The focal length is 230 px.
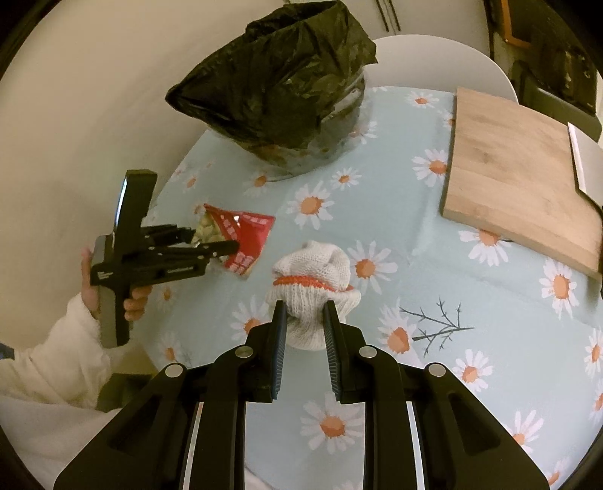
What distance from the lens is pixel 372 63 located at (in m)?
0.180

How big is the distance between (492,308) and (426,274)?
74 mm

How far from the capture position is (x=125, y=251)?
16.9cm

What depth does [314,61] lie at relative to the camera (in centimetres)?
15.8

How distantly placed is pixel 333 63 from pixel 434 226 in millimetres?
186

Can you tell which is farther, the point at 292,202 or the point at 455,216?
the point at 292,202

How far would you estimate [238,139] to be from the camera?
0.218 meters

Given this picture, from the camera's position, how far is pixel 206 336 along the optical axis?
259mm

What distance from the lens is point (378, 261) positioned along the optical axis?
21.2cm

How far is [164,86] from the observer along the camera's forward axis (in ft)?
1.385

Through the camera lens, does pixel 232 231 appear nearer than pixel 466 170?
No

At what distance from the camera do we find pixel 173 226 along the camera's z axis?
0.913 feet

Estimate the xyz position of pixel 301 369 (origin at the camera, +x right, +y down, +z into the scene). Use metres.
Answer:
(0.001, 0.112, 0.199)

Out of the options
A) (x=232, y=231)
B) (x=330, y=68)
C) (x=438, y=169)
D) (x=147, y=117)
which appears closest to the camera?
(x=330, y=68)

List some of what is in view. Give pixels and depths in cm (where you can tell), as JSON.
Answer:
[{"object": "wrapper", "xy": [249, 233], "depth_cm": 28.0}, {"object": "wooden cutting board", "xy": [516, 180]}, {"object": "white knitted glove", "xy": [312, 268], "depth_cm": 13.8}, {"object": "black bag", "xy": [279, 87], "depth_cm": 17.0}]

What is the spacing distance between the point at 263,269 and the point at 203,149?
393mm

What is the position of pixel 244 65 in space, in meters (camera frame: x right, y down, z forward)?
(-0.049, -0.160, 0.148)

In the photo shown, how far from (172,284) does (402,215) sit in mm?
338
